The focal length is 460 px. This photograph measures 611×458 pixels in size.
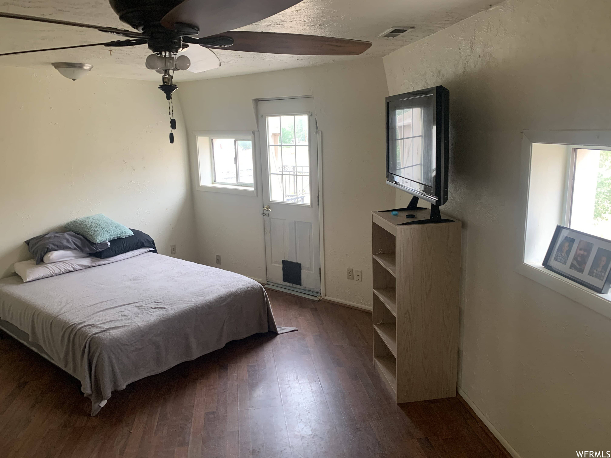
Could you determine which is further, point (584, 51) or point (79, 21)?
point (79, 21)

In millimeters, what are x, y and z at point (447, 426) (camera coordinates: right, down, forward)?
(781, 1088, 2525)

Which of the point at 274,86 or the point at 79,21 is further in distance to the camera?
the point at 274,86

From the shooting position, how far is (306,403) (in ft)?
9.12

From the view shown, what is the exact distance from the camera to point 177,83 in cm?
500

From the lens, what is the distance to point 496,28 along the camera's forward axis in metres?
2.14

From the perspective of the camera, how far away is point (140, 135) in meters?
4.72

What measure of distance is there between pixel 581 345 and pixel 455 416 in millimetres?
1099

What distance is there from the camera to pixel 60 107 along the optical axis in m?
4.08

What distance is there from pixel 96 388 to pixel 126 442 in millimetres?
406

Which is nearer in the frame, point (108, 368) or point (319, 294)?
point (108, 368)

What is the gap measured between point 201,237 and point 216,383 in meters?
2.62

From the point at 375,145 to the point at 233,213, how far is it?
1.90 m

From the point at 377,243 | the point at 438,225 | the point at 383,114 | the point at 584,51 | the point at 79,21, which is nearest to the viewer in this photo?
the point at 584,51

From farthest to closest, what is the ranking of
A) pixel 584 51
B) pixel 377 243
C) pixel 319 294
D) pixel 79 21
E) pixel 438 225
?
1. pixel 319 294
2. pixel 377 243
3. pixel 438 225
4. pixel 79 21
5. pixel 584 51

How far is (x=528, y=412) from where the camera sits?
6.88 feet

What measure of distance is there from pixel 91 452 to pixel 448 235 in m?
2.26

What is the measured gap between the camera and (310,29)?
2.47 meters

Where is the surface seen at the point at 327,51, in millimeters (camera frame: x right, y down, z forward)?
(102, -842, 2170)

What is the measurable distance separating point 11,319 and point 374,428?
2754 mm

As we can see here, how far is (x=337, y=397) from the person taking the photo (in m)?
2.83

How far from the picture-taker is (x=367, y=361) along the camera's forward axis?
3.25m

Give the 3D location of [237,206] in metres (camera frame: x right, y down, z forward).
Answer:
(-0.74, -0.24, 4.99)
